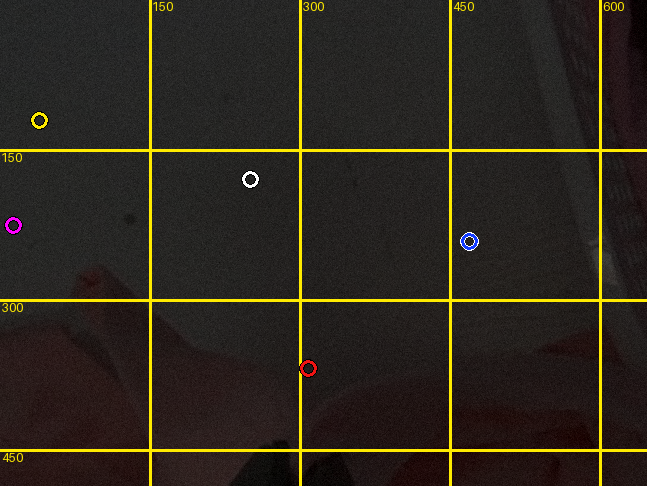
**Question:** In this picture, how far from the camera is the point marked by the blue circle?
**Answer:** It's roughly 399 mm from the lens.

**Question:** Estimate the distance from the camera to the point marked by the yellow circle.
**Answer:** Around 474 mm.

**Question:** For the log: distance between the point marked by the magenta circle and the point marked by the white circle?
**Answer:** Somewhere around 131 mm.

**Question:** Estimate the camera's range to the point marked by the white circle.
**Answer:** Roughly 434 mm from the viewpoint.

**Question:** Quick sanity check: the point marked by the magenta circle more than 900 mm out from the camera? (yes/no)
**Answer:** No.

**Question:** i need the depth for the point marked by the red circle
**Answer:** The point marked by the red circle sits about 419 mm away.

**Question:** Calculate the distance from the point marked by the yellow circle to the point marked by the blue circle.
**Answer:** Roughly 225 mm in a straight line.

